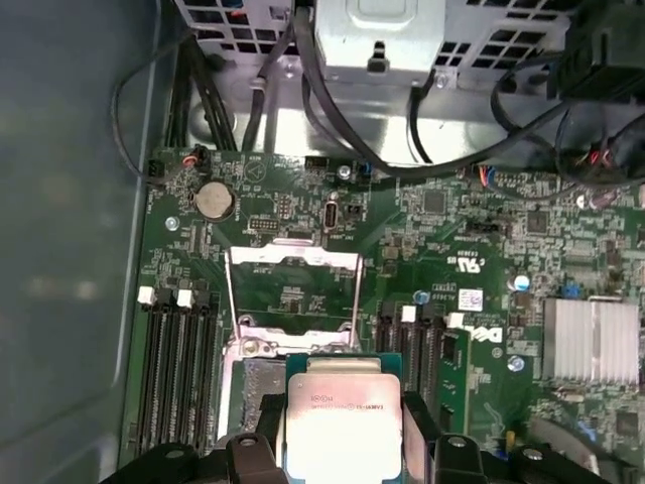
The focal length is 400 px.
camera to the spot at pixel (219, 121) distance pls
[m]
About 0.241 m
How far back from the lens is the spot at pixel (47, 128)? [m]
About 0.148 m
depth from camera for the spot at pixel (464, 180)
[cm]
About 22.6 cm
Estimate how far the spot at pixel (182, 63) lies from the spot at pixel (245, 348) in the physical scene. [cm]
About 17.8 cm
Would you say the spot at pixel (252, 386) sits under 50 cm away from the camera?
Yes
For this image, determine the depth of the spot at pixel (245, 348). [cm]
About 21.2 cm
